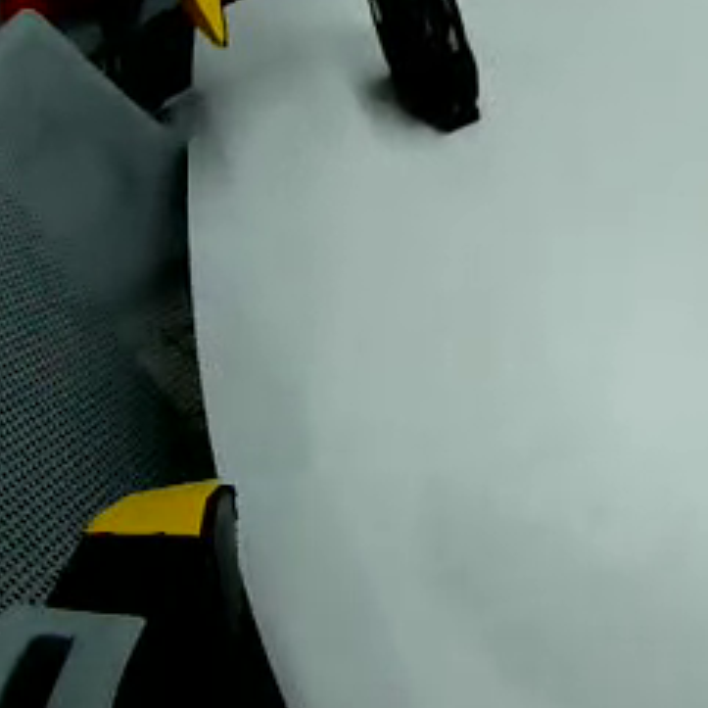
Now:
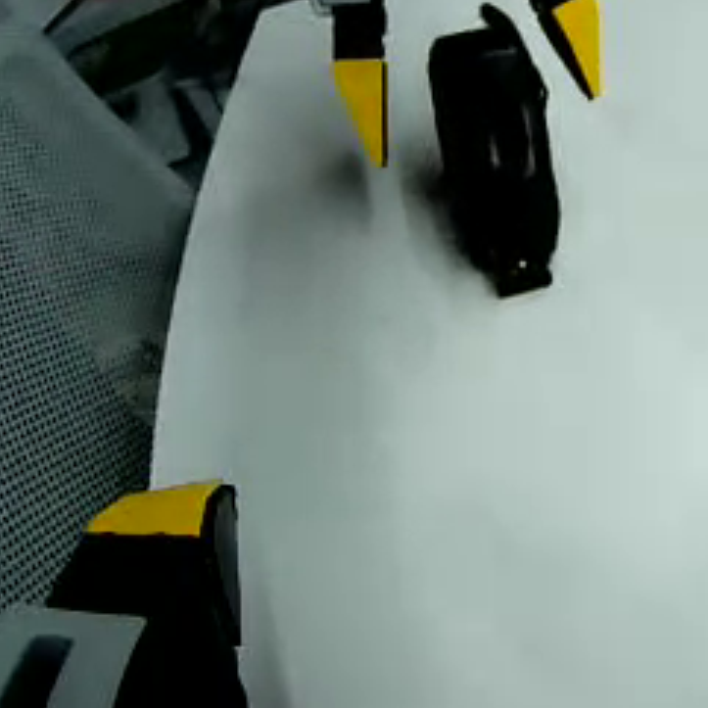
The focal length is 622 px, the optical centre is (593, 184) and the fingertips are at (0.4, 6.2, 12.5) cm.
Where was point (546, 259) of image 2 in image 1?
[473, 102]
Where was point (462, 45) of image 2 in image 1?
out of view
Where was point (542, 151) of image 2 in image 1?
[458, 29]
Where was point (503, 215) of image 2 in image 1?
[438, 80]
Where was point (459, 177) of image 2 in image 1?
[400, 63]
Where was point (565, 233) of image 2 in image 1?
[484, 85]
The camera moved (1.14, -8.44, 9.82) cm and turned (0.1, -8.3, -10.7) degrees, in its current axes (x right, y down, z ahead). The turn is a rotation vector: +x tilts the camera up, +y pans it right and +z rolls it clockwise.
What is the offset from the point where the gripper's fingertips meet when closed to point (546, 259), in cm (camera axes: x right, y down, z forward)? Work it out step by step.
In image 1: (473, 102)
Lens distortion: small
With the camera's turn undone = (473, 102) rotated by (-0.1, 8.3, 10.7) degrees = (581, 92)
Shift in y = 92 − 259 = -167 px
Pixels from centre = 92 − 184 = -92 px
Depth = (focal length × move down − pixels from centre × move ahead) ÷ shift = (622 × (-8.44) − (-92) × 9.82) ÷ (-167) = (-5249.68 − (-903.44)) ÷ (-167) = -4346.24 ÷ (-167) = 26.0 cm
Right of the camera = (x − centre x) × depth ÷ focal length = (546 − 593) × 26.0 ÷ 622 = -2.0 cm
Down from the camera = (y − centre y) × depth ÷ focal length = (259 − 184) × 26.0 ÷ 622 = 3.1 cm
From the fingertips = (right, down, depth) − fingertips = (-2.0, 3.1, 26.0) − (0.4, 6.2, 12.5) = (-2.4, -3.1, 13.5) cm
Between the fingers? no
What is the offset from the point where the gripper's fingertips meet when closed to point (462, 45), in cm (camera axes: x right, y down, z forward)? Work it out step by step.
In image 1: out of view, so can't triangulate
Depth by eye ≈ 26.0 cm
Right of the camera ≈ -5.7 cm
Down from the camera ≈ -6.0 cm
From the fingertips = (right, down, depth) − fingertips = (-5.7, -6.0, 26.0) − (0.4, 6.2, 12.5) = (-6.1, -12.2, 13.5) cm
Between the fingers? no
